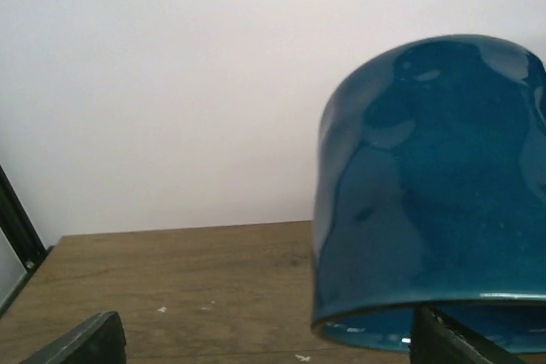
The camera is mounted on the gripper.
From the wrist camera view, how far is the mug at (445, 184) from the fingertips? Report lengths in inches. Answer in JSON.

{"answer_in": 2.2}

